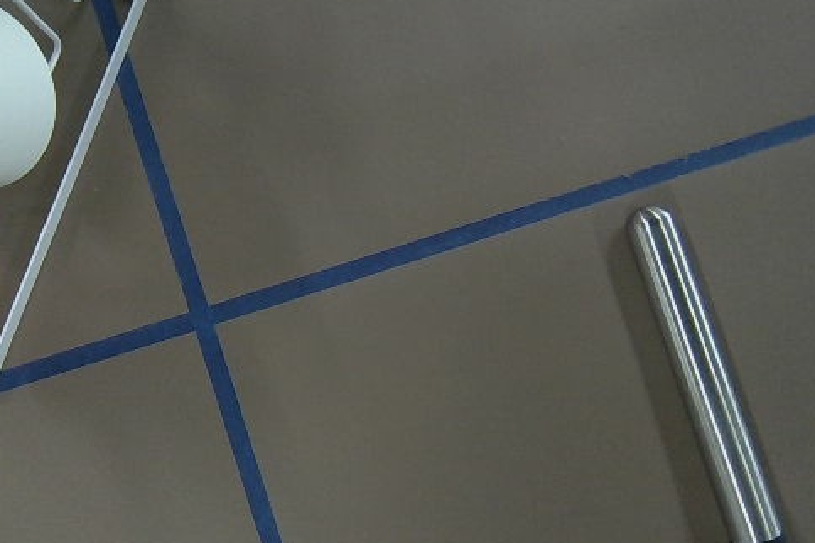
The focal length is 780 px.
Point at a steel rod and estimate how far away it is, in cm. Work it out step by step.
Location: (707, 387)
Endpoints: (691, 419), (744, 401)
Apparent size = √((744 - 691)² + (419 - 401)²) = 56 px
Physical size ≈ 2.8 cm
Distance = focal length × physical size / apparent size = 780 × 2.8 / 56 = 39.0 cm
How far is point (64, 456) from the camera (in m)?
0.390
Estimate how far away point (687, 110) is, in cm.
42.1
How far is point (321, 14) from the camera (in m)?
0.413
